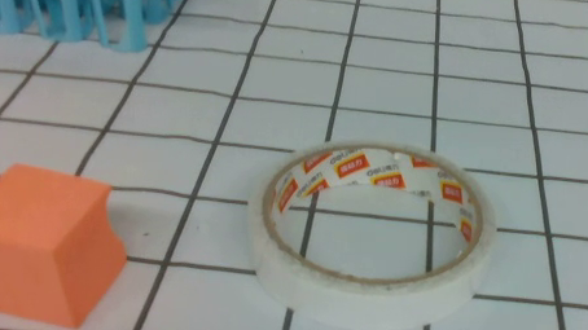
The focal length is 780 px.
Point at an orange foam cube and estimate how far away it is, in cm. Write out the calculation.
Pixel: (45, 246)
Endpoints: (34, 319), (66, 173)
Span in the image = sqrt((66 - 34)**2 + (319 - 173)**2) = 149 px
Real span ~ 4.9 cm
Depth = focal length * real span / span in the image = 780 * 4.9 / 149 = 25.7 cm
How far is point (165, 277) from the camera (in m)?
0.282
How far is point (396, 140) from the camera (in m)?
0.361
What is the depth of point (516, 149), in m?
0.362
